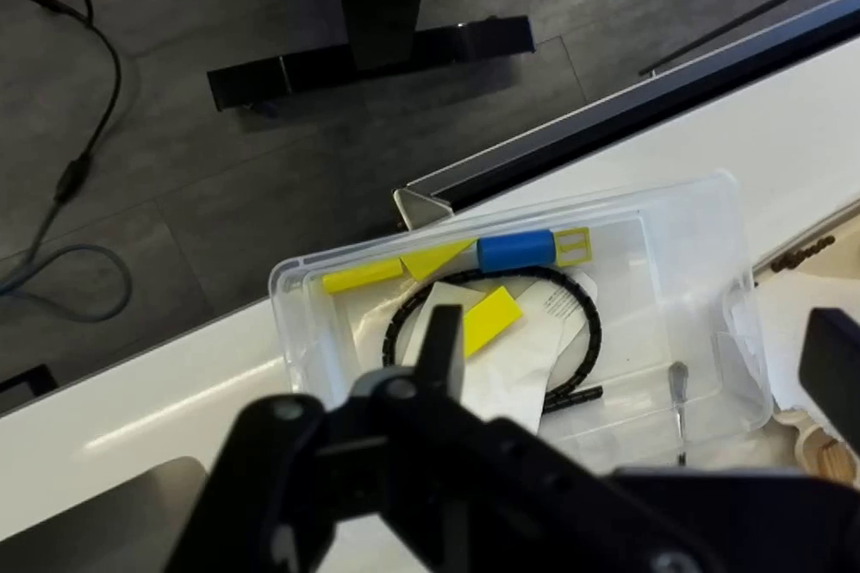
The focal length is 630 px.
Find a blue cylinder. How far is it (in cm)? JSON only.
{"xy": [514, 251], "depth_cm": 51.7}
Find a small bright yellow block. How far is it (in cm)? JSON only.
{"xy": [380, 270], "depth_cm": 49.3}
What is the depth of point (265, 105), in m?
1.305
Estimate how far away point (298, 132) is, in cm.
132.7
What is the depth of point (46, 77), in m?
1.227
